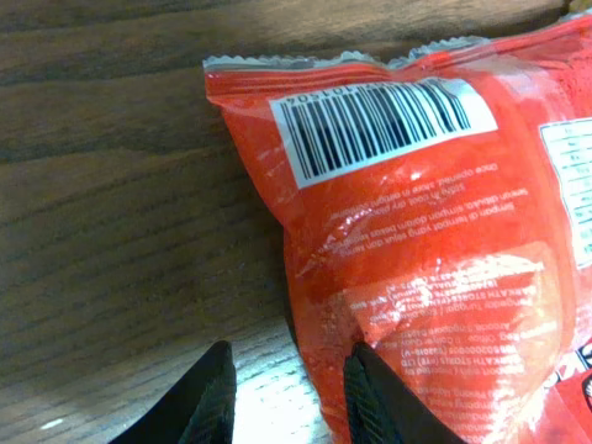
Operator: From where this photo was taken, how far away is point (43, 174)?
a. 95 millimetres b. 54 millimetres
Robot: a
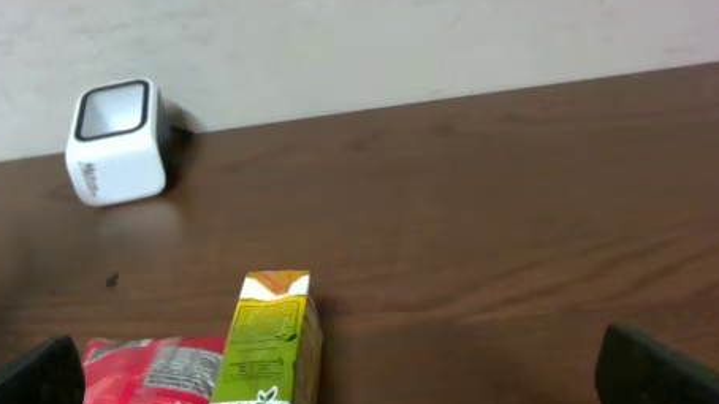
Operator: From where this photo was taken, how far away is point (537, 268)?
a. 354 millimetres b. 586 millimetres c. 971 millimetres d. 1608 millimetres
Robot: a
